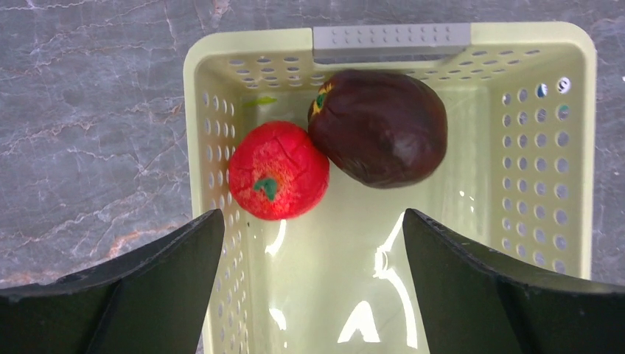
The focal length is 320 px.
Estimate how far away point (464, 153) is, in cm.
24.1
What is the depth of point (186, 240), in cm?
10.7
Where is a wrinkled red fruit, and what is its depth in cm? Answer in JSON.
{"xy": [278, 167], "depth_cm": 17.9}
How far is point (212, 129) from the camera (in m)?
0.181
